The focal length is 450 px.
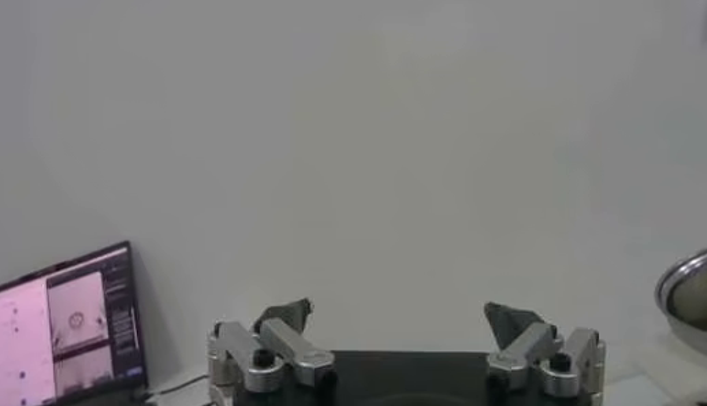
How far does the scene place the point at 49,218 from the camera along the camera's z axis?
0.91 meters

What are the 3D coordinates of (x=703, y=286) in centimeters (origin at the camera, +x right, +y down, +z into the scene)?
(35.6, 8.5, 43.2)

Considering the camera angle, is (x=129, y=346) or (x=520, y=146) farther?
(x=129, y=346)

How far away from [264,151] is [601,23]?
56.1 centimetres

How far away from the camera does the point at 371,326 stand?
754 mm

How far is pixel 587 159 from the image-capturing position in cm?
64.5

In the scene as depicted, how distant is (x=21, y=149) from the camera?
91.9cm

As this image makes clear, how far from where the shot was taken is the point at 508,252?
2.257 feet

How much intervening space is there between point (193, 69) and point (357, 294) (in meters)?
0.49

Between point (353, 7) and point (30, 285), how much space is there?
2.631 feet

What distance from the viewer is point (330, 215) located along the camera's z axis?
76.0 cm

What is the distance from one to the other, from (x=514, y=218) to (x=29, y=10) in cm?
97.2

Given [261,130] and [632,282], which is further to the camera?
[261,130]

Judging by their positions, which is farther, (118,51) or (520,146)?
(118,51)

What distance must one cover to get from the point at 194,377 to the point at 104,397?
0.19 metres

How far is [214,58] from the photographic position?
2.612 ft

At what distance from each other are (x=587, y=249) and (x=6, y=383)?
1053mm

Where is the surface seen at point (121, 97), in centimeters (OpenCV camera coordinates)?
(-42.7, -19.4, 85.1)

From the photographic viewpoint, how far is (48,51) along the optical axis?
0.89 metres

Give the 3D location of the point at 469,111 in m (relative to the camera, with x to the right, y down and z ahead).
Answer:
(0.181, -0.142, 0.687)

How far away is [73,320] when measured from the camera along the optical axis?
2.817ft
